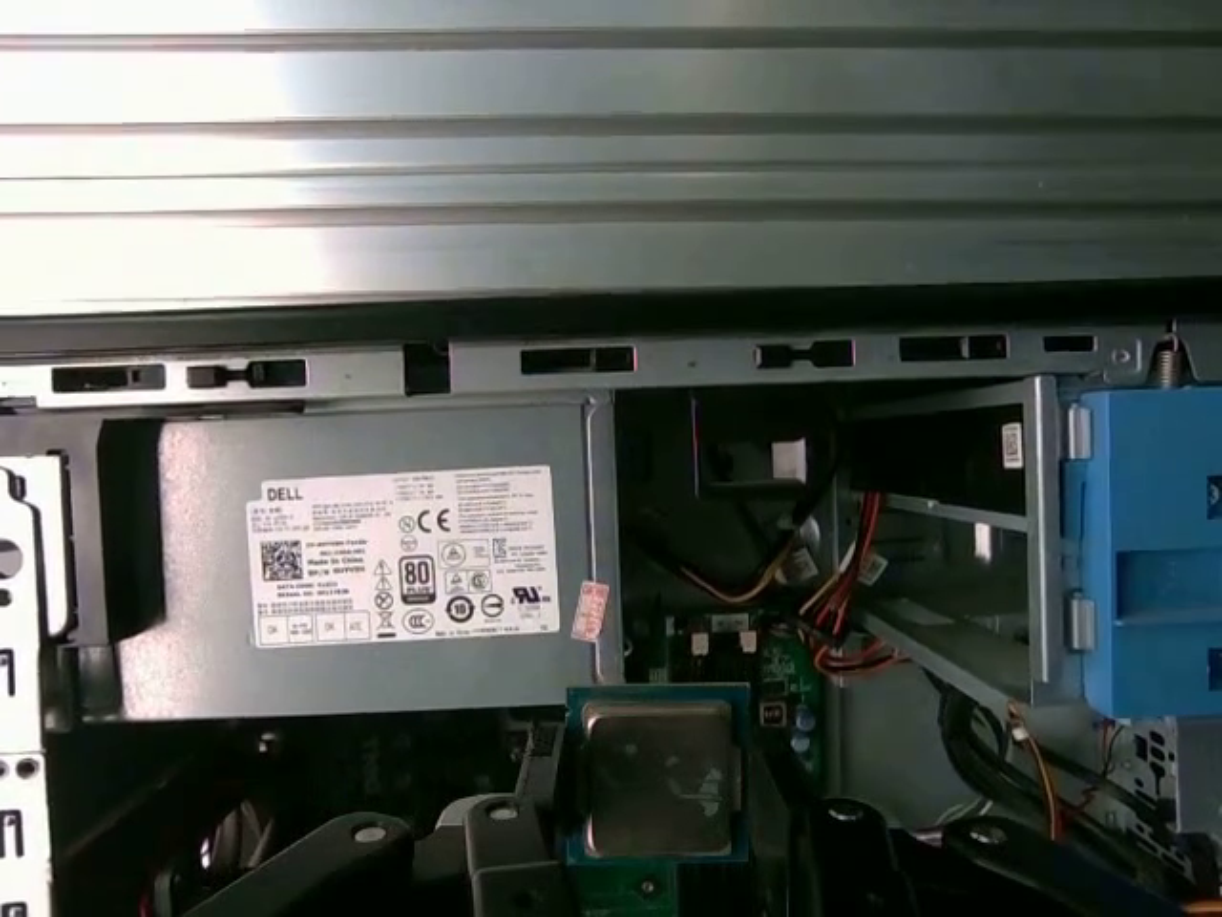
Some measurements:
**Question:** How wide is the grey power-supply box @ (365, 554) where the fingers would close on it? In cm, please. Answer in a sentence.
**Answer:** The estimated width of the grey power-supply box @ (365, 554) is 7.6 cm.

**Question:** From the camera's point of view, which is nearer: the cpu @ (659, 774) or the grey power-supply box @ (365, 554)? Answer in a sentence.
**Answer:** Of the grey power-supply box @ (365, 554) and the cpu @ (659, 774), the one nearer the lens is the cpu.

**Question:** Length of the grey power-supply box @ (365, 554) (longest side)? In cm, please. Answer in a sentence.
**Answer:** The object referred to as the grey power-supply box @ (365, 554) is roughly 11.4 cm long.

